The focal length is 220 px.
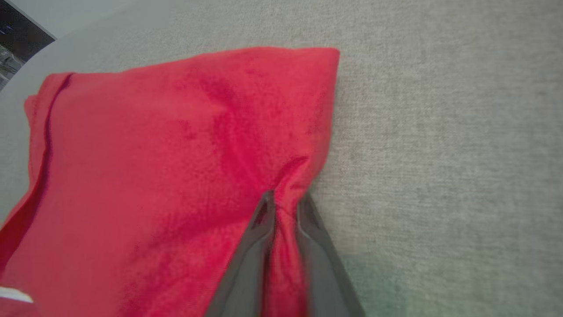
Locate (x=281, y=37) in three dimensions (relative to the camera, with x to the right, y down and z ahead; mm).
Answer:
(0, -82, 153)

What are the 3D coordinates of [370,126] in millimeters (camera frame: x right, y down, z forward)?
(41, -15, 102)

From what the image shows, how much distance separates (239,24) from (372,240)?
182 mm

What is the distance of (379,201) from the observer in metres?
0.086

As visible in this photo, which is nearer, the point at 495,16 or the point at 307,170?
the point at 307,170

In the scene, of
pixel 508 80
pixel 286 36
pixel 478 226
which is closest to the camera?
pixel 478 226

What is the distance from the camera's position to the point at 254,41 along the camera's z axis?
16.0cm

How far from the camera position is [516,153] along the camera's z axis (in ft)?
0.261

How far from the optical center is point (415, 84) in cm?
10.5

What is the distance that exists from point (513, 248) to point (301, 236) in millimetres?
72

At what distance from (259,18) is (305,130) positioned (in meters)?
0.131

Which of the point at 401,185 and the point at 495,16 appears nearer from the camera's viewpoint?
the point at 401,185

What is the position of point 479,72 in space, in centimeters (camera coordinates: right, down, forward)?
(9.0, -3.9, 9.9)

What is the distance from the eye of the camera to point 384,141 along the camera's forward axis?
0.316ft

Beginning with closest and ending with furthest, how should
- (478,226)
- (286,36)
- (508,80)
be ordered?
(478,226)
(508,80)
(286,36)

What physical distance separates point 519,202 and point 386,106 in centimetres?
6.2

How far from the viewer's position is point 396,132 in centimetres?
9.7

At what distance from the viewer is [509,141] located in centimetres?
8.2

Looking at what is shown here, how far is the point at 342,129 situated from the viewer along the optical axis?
4.14 inches

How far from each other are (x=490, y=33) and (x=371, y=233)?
0.385 ft

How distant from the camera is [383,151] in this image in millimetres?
95

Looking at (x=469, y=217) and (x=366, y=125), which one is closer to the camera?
(x=469, y=217)

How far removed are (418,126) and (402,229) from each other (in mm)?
46
